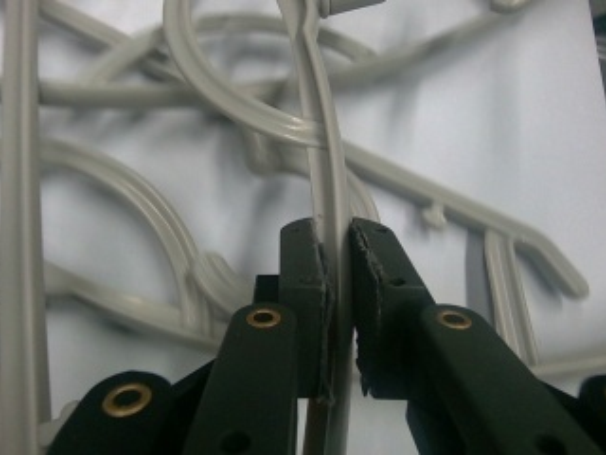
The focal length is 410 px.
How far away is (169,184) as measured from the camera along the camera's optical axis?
6.29 inches

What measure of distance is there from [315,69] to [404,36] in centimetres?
11.3

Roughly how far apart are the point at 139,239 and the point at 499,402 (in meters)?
0.130

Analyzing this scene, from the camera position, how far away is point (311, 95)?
12.2cm

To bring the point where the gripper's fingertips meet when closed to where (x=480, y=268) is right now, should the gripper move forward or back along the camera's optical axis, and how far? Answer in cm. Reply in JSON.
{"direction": "forward", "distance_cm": 4.9}

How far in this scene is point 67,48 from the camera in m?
0.179

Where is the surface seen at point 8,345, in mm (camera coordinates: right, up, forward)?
(-78, -31, 107)

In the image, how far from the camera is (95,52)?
0.593ft

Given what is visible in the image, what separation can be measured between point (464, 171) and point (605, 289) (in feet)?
0.238

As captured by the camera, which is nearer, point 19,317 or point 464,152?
point 19,317

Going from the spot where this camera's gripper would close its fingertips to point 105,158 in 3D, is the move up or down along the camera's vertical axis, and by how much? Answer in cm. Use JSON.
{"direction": "up", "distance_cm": 3.3}

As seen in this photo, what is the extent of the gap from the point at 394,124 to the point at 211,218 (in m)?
0.093

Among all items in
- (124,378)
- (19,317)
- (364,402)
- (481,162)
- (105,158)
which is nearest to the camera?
(124,378)

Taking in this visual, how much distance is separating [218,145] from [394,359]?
122 mm

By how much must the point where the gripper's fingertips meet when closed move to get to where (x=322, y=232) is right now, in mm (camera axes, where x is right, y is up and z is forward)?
(-3, 6, -10)

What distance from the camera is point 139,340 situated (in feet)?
0.442

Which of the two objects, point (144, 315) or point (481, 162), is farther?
point (481, 162)

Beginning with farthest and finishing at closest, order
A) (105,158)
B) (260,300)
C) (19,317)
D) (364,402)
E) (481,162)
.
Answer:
(481,162)
(105,158)
(364,402)
(19,317)
(260,300)

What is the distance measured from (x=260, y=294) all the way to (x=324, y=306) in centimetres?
1.4

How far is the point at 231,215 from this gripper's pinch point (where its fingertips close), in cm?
5.8

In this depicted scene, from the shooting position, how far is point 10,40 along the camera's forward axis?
15.9 cm

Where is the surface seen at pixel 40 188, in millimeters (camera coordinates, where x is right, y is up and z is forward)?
(-99, 15, 152)

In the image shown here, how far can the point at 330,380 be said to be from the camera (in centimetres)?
8.9

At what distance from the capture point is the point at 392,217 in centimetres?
16.7

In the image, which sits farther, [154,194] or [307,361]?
[154,194]

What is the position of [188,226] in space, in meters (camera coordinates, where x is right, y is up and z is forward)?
(-0.043, 0.000, 0.154)

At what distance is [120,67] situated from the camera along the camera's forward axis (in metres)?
0.171
